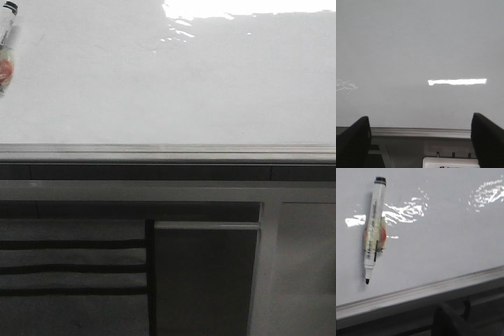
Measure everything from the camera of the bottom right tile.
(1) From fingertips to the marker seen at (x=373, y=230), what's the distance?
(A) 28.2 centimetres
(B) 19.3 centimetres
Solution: B
